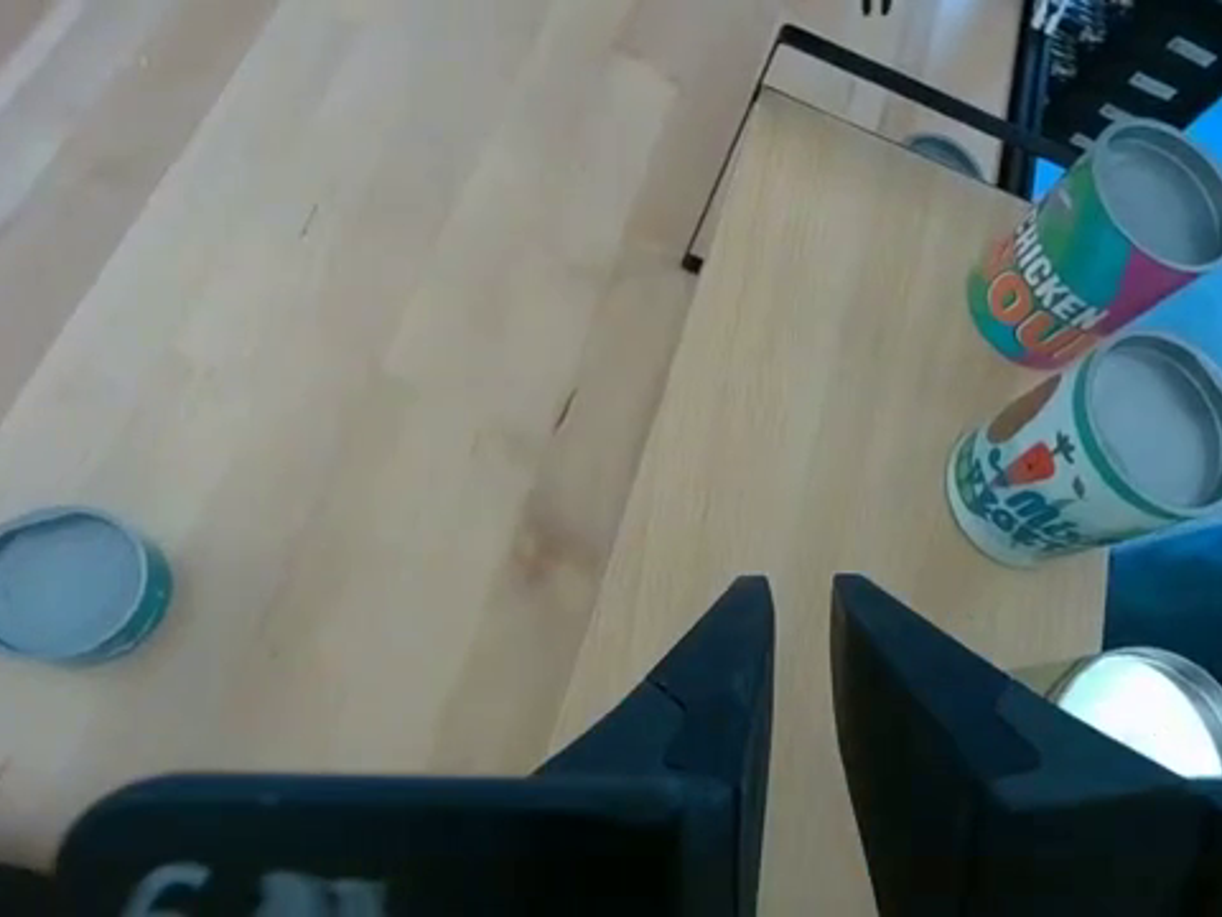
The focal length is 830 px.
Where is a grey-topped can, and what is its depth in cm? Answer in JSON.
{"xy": [64, 576], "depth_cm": 33.9}
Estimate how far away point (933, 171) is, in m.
0.381
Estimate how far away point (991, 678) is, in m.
0.075
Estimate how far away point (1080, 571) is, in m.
0.332
